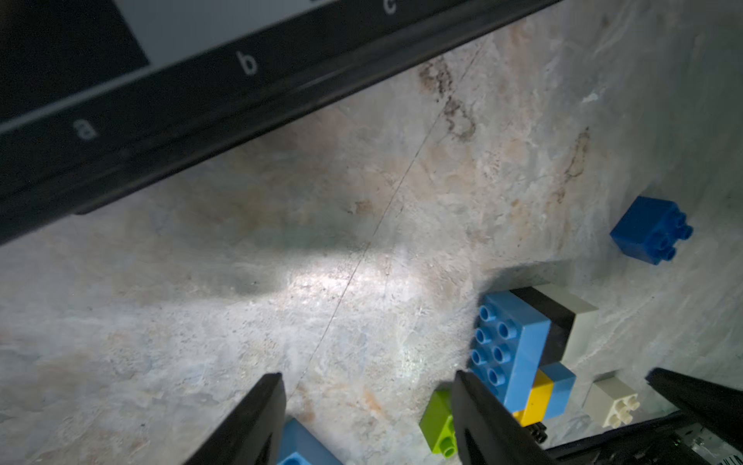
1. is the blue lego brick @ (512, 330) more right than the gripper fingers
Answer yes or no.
yes
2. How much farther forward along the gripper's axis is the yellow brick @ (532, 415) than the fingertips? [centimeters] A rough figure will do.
4 cm or so.
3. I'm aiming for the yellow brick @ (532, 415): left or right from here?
That's right.
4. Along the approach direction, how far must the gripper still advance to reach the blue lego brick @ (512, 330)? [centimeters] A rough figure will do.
4 cm along the approach axis.
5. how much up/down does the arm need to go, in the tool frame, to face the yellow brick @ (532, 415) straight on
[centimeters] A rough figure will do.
Around 9 cm down, I think.
